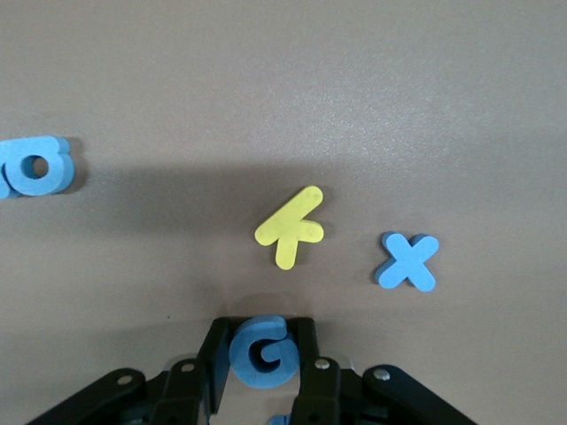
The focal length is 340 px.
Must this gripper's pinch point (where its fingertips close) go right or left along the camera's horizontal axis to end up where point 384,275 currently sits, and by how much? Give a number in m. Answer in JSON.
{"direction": "right", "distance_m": 0.053}

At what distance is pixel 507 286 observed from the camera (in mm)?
152

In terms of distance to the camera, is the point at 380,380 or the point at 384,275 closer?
the point at 380,380

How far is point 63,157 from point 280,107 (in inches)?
3.62

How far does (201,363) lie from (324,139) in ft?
0.322

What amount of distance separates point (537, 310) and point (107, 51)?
216 mm

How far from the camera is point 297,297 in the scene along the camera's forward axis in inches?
5.99

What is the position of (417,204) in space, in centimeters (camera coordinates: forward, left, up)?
(14.7, -5.7, 0.4)

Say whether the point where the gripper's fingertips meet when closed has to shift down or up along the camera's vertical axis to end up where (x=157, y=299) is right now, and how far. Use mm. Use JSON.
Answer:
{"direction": "up", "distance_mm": 22}

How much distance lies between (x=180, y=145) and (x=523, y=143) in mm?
144

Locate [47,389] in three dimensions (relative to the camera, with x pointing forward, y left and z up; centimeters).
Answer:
(15.8, 11.0, -8.1)

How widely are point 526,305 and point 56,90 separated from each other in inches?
8.80

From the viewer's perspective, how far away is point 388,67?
0.456 ft

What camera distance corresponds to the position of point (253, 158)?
14.4 centimetres

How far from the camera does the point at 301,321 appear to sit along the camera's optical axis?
0.499 feet

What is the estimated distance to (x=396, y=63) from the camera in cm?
13.9

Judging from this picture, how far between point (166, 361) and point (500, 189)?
166 millimetres

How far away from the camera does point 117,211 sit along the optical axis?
0.147 m

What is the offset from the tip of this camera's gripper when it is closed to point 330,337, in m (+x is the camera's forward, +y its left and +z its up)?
(-0.009, -0.031, 0.004)

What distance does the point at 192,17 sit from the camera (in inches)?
5.37

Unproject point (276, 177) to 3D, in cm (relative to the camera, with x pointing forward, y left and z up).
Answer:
(14.5, 0.4, 1.5)

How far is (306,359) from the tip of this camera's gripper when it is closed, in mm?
45

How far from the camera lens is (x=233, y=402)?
15.9 centimetres

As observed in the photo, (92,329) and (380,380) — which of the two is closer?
(380,380)
